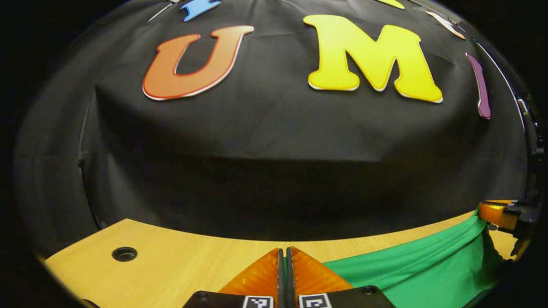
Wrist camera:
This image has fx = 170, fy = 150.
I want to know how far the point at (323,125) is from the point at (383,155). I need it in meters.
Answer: Estimated: 0.133 meters.
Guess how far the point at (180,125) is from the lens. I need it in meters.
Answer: Maybe 0.292 meters.
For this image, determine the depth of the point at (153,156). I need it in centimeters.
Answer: 30.9 centimeters, roughly.
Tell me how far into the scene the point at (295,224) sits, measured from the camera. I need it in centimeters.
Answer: Depth: 29.0 centimeters.
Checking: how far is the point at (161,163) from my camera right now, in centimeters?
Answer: Estimated at 30.8 centimeters.
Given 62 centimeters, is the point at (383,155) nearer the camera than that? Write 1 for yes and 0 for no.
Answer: 1
